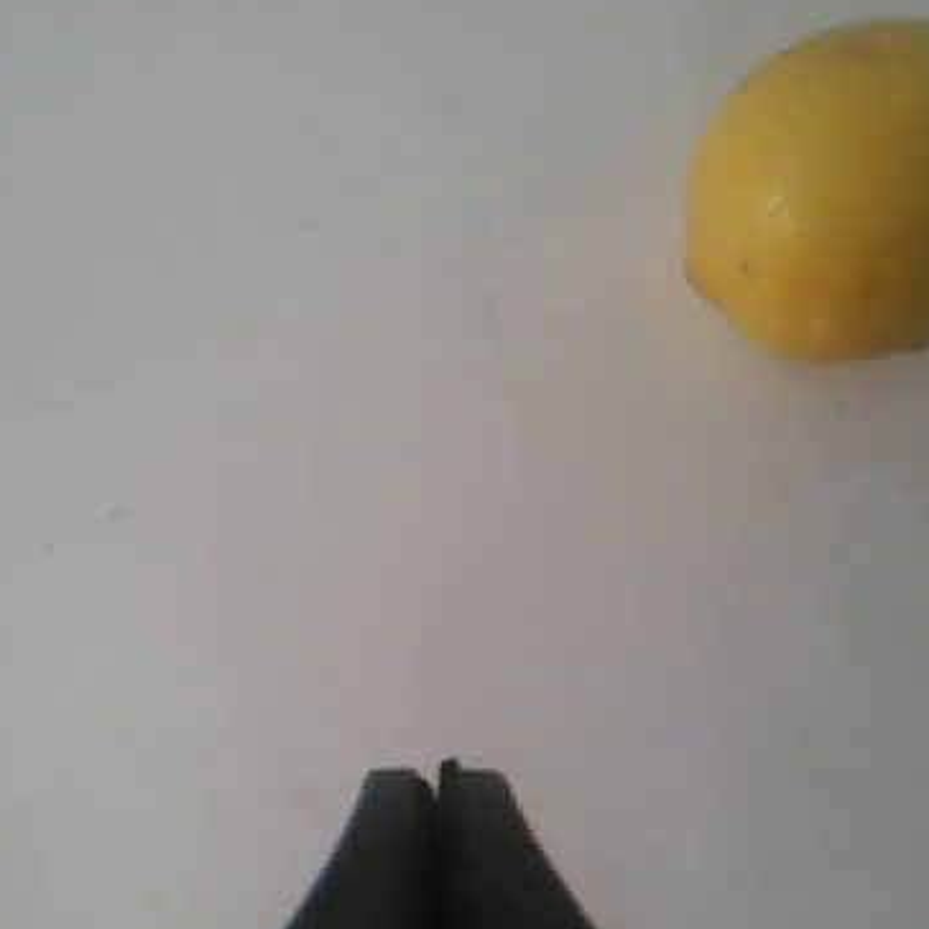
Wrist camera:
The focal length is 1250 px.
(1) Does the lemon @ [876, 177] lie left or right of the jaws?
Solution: right
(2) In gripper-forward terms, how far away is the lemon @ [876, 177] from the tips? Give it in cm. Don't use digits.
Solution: eleven centimetres
